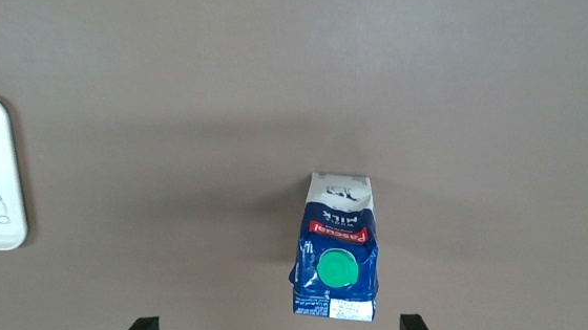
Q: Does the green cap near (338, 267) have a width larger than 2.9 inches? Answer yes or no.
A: No
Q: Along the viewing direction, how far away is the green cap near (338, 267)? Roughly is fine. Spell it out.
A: Thirteen inches
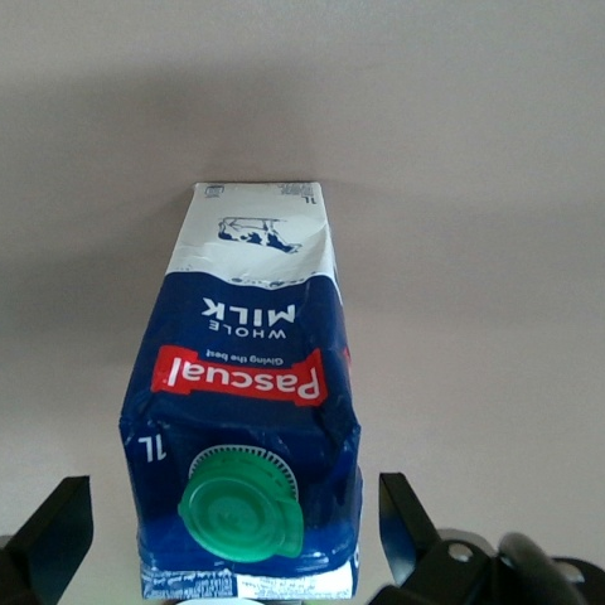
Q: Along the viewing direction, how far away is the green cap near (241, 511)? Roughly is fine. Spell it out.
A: Five inches
